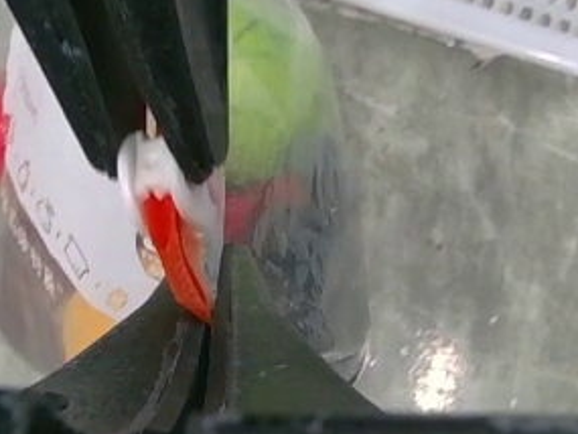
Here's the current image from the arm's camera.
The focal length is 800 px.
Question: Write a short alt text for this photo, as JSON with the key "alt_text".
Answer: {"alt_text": "Close-up of dark gripper fingers near a small red and white item, with a clear plastic package on a grey surface behind."}

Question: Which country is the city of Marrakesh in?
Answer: Marrakesh is in Morocco.

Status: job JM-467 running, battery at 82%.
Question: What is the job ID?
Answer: The job ID is JM-467.

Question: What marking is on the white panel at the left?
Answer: Small dark outline drawings

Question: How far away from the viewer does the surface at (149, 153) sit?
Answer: roughly 11.0 cm

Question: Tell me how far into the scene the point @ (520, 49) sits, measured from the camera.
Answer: roughly 27.9 cm

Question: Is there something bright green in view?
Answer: Yes, there is something bright green near the top.

